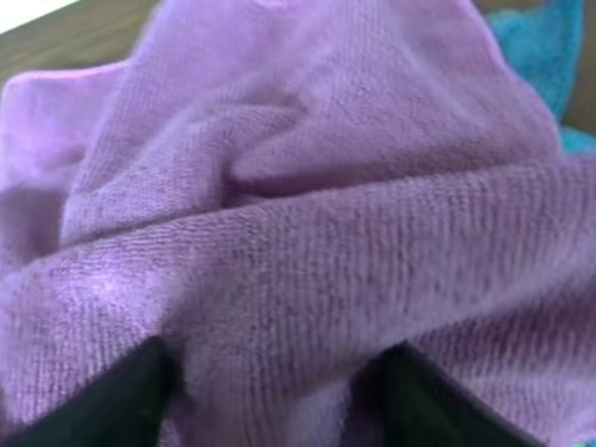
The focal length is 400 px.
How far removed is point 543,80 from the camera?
0.139m

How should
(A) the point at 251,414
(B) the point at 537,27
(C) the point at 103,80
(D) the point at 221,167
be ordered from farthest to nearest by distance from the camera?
1. (C) the point at 103,80
2. (B) the point at 537,27
3. (D) the point at 221,167
4. (A) the point at 251,414

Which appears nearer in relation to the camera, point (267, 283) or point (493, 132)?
point (267, 283)

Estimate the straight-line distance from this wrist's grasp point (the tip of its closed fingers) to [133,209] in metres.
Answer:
0.052

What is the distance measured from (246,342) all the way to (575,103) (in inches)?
5.98

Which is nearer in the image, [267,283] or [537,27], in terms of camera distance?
[267,283]

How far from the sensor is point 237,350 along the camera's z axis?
0.255 feet

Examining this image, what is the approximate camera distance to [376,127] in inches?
4.19

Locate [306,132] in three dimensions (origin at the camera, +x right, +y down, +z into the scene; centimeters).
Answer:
(0.2, -2.4, 10.7)

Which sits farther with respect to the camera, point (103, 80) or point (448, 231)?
point (103, 80)

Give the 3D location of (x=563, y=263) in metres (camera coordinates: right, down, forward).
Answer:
(0.050, 0.008, 0.080)

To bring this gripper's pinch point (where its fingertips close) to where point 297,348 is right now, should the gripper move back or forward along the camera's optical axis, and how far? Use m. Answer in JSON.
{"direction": "back", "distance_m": 0.018}

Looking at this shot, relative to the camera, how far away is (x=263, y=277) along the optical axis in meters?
0.078

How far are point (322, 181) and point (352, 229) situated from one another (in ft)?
0.081

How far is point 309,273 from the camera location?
0.077 meters

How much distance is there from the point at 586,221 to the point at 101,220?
0.354 ft

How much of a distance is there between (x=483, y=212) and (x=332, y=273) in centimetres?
3.1

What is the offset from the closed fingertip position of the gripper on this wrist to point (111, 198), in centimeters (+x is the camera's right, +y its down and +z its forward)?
(-4.3, -4.1, 0.9)

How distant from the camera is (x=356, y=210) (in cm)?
8.0

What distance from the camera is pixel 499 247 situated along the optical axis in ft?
0.254

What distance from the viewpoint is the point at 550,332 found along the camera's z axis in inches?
3.34

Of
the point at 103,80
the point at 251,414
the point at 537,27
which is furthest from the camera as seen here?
the point at 103,80

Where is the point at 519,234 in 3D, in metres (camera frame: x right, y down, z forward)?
(0.041, 0.002, 0.077)

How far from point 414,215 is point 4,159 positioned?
0.655ft

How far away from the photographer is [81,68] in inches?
7.88

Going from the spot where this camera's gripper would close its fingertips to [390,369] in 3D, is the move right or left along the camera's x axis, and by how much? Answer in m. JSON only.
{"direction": "right", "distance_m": 0.026}
